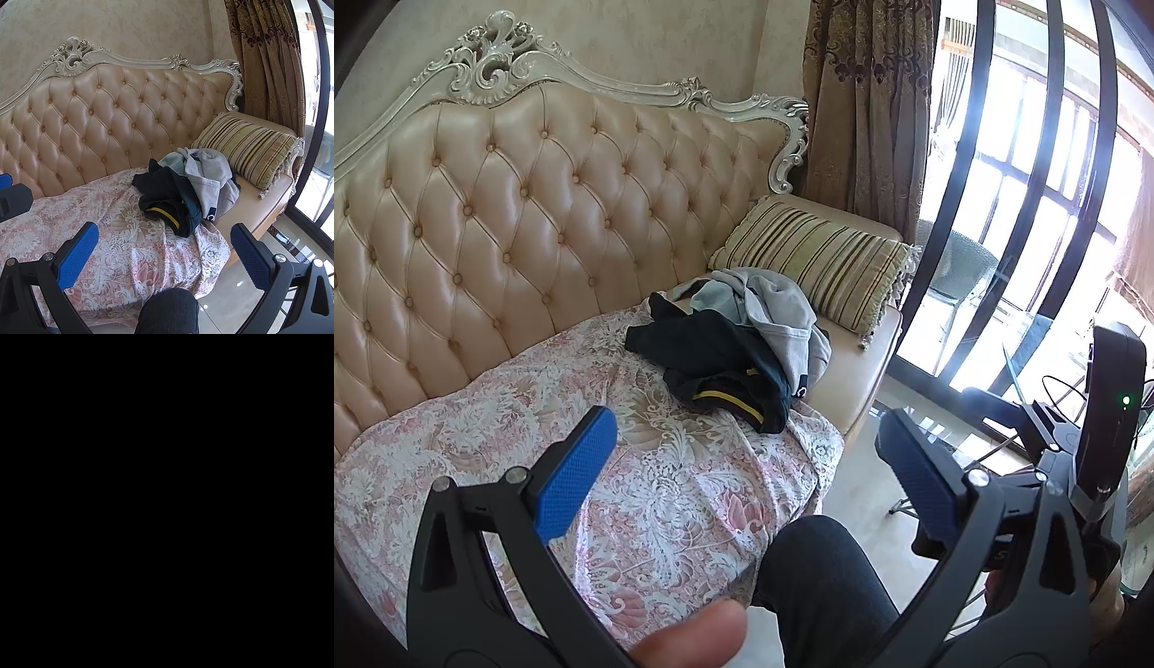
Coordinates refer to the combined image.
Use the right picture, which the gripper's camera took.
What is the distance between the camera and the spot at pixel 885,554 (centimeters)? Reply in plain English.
From where the picture was taken, the spot at pixel 885,554 is about 75.4 centimeters away.
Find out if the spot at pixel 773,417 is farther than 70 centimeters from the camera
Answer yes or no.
No.
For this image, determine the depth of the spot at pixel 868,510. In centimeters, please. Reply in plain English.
The spot at pixel 868,510 is at a depth of 90.4 centimeters.
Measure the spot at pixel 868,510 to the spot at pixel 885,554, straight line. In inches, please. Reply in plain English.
The actual distance between the spot at pixel 868,510 and the spot at pixel 885,554 is close to 7.2 inches.
